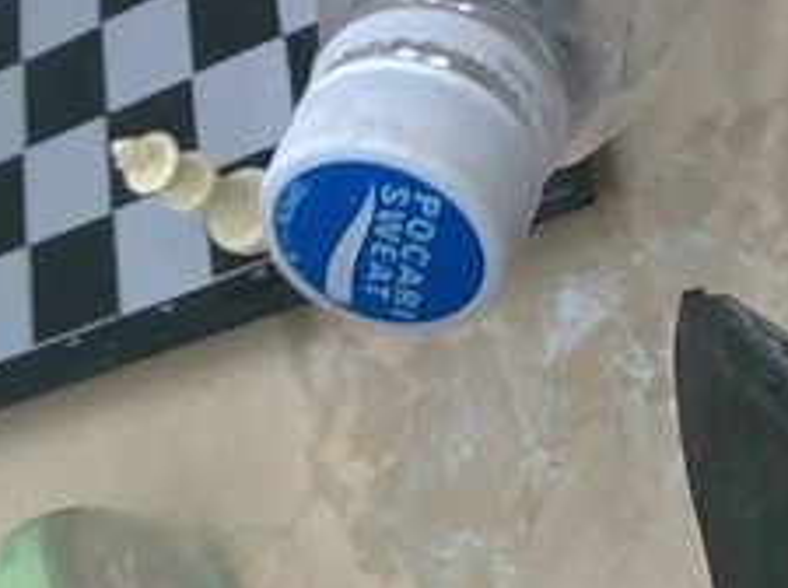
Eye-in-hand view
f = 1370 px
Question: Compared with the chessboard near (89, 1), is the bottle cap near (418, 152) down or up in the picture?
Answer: Down

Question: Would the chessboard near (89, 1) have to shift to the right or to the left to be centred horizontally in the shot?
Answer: Right

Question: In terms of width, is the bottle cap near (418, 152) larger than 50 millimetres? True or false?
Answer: False

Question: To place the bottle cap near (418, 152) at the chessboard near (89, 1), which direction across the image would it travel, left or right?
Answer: Left

